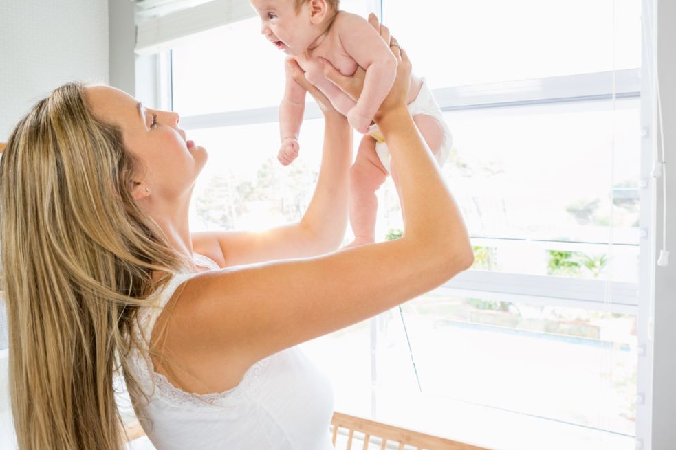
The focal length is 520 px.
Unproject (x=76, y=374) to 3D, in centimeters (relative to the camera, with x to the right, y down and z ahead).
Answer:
(-41, 23, 82)

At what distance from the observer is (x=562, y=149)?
174cm

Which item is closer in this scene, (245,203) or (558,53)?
(558,53)

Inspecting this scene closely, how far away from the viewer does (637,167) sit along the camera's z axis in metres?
1.60

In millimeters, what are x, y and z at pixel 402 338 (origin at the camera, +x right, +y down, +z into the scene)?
(269, 470, 2180)

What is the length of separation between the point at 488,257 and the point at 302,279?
1.31 m

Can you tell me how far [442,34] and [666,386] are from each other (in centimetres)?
137

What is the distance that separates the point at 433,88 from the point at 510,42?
12.2 inches

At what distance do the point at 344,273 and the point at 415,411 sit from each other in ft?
5.35

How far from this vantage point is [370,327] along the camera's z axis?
2213 millimetres

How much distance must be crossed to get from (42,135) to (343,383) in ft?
6.08

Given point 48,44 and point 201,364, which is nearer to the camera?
point 201,364

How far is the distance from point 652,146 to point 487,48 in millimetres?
695

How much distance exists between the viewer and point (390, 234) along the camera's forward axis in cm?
217

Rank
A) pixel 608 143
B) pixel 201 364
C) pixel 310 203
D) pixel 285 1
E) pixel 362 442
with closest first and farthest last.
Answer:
pixel 201 364 → pixel 285 1 → pixel 310 203 → pixel 608 143 → pixel 362 442

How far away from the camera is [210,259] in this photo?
1.18 meters

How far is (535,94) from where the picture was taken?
66.9 inches

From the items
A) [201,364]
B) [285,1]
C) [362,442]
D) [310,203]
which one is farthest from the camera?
[362,442]

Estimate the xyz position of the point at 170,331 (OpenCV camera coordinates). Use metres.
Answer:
(-0.24, 0.15, 0.77)

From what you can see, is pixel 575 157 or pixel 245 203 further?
pixel 245 203

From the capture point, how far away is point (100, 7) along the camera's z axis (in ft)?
9.42

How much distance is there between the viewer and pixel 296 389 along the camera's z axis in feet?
2.87

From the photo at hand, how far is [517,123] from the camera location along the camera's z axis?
1.83 metres
